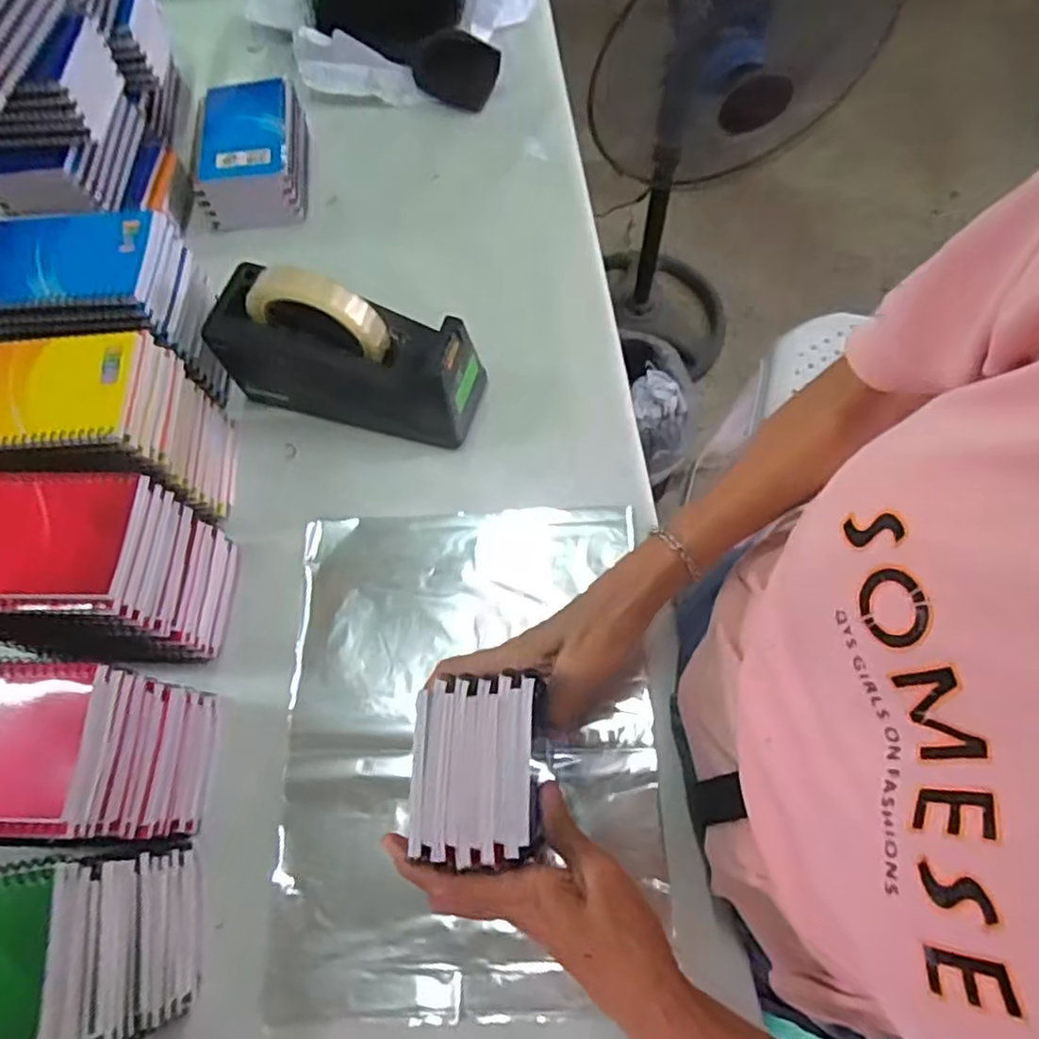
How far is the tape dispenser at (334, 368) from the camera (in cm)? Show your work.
Edge pixels: (203, 323), (482, 399)
Physical size ~ 22.8 cm
Size in the image = sqrt((482 - 203)**2 + (399 - 323)**2) = 289 px
Focal length ~ 690 px
Distance from the camera = focal length * physical size / size in the image = 690 * 22.8 / 289 = 54.4 cm
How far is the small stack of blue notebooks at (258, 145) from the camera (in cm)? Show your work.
Edge pixels: (250, 82), (250, 230)
Physical size ~ 14.5 cm
Size in the image = 230 - 82 = 148 px
Distance from the camera = focal length * physical size / size in the image = 690 * 14.5 / 148 = 67.6 cm
